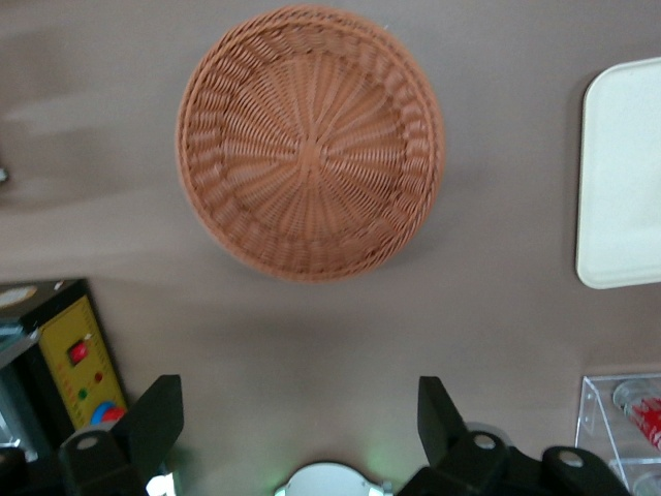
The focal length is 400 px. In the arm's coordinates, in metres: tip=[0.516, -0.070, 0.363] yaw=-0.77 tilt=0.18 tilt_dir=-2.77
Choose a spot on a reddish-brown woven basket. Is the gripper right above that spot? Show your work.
Reddish-brown woven basket: at (311, 149)
Where the gripper would land: (343, 202)
Offset right in the picture ≈ -0.038 m
Offset up in the picture ≈ 0.065 m
Picture right, in the arm's axes = (cos(yaw), sin(yaw)) = (cos(-0.77), sin(-0.77)) = (0.718, -0.696)
Picture up, in the arm's axes = (-sin(yaw), cos(yaw)) = (0.696, 0.718)
Move = offset right * picture right + offset up * picture up = -0.038 * (0.718, -0.696) + 0.065 * (0.696, 0.718) = (0.018, 0.073) m
Goal = tip + move = (0.516, -0.070) + (0.018, 0.073) = (0.534, 0.003) m
Length of the move = sqrt(0.018^2 + 0.073^2) = 0.075 m
Lined up (within 0.02 m)? 0.075 >= 0.02, so no
